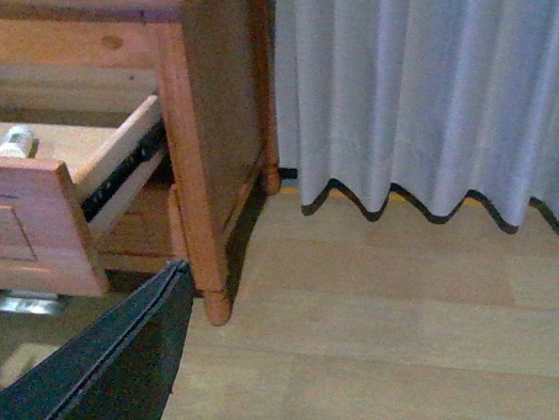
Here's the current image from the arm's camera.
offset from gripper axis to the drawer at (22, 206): left 27 centimeters, then down 15 centimeters
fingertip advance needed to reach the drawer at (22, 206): 24 centimeters
